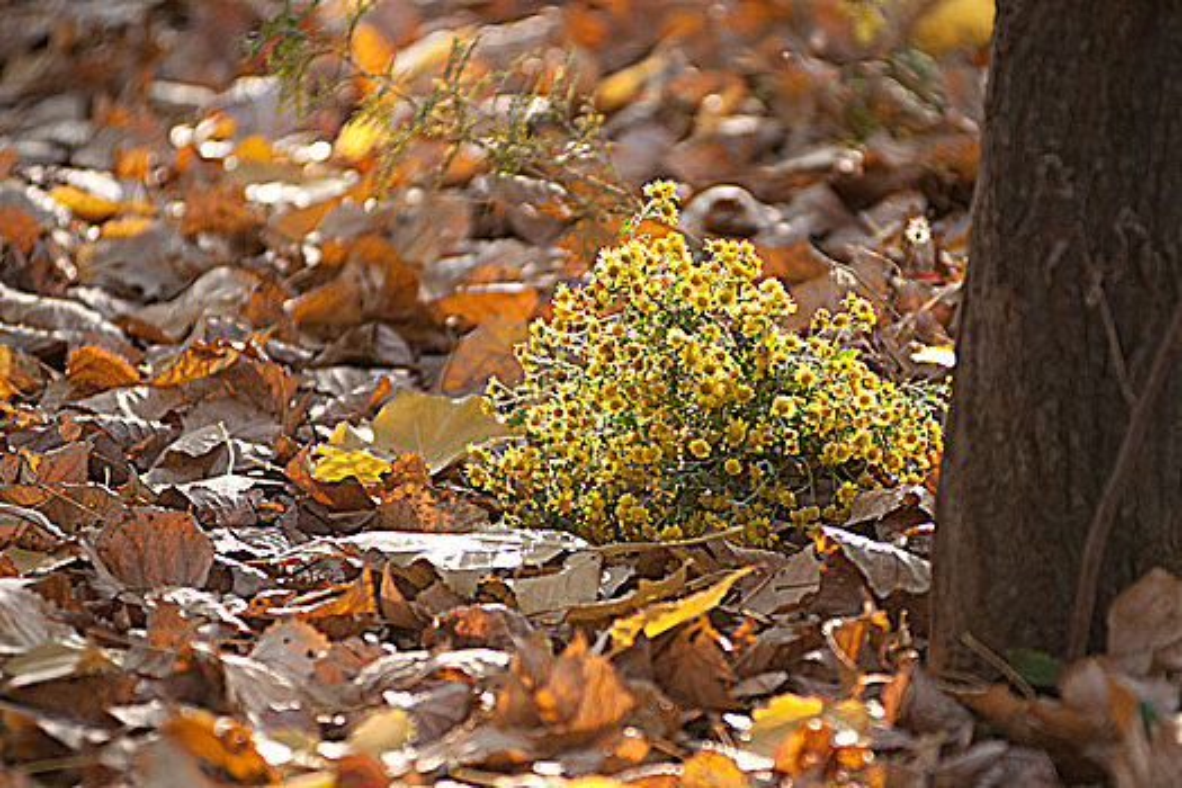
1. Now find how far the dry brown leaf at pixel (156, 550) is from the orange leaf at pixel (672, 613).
0.39 m
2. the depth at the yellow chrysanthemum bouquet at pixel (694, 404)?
1.49 m
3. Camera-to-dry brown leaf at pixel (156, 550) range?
1.41 m
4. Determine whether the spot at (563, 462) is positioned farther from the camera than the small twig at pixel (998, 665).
Yes
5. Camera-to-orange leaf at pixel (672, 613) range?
1.25 m
